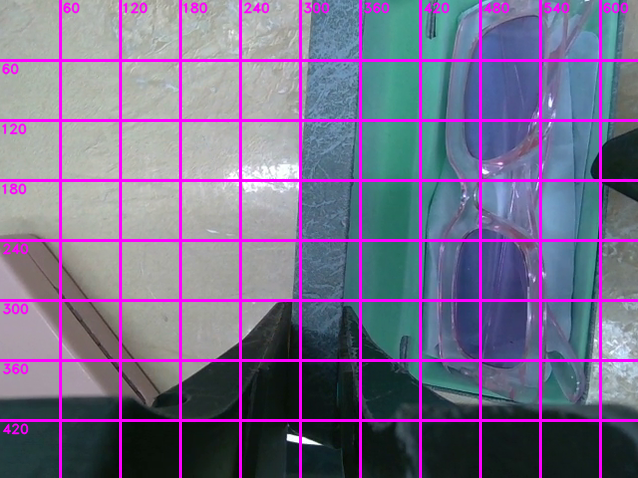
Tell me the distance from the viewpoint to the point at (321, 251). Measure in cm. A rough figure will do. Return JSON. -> {"value_cm": 12}
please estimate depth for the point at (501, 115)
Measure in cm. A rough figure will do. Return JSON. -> {"value_cm": 15}
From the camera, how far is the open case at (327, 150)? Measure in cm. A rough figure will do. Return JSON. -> {"value_cm": 11}
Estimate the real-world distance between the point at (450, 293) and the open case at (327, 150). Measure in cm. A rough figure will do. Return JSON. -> {"value_cm": 8}
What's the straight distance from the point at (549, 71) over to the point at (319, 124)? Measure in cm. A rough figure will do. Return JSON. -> {"value_cm": 9}
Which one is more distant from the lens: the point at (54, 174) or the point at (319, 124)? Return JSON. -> {"value": "point at (54, 174)"}
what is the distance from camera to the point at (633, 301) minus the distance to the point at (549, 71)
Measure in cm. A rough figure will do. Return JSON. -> {"value_cm": 2}
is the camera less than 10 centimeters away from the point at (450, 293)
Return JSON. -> {"value": false}
